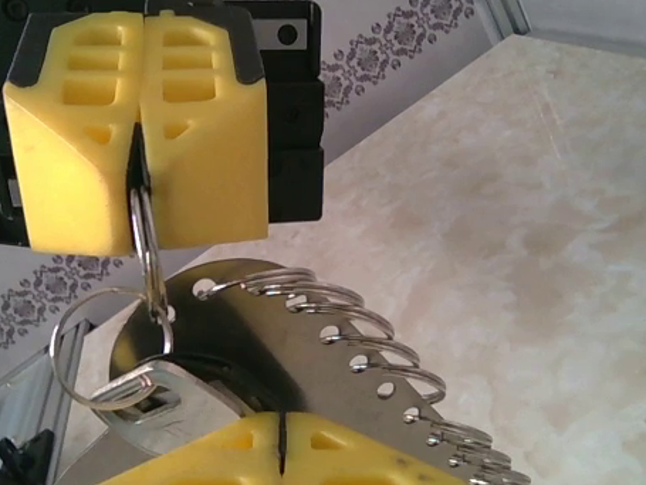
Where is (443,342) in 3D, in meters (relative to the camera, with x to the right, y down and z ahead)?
(0.087, 0.073, 0.415)

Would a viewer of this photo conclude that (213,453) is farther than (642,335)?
No

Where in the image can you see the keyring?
(151, 386)

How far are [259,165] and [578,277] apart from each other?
34.3 centimetres

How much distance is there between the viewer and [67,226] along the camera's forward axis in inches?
3.84

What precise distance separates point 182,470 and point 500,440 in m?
0.31

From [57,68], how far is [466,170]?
1.628 feet

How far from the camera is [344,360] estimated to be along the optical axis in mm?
116

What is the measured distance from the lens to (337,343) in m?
0.12

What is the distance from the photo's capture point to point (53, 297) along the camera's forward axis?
0.78m

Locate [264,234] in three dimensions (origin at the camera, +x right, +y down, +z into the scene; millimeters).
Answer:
(-12, -2, 117)

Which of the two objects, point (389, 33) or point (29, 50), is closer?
point (29, 50)

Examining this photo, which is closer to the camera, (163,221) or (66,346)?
(163,221)

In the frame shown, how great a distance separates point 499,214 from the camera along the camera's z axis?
0.49 meters

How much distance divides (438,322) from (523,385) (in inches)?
3.53

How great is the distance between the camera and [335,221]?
0.62 meters

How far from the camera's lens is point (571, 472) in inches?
11.96

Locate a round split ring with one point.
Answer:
(90, 341)

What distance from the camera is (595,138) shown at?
0.49 m
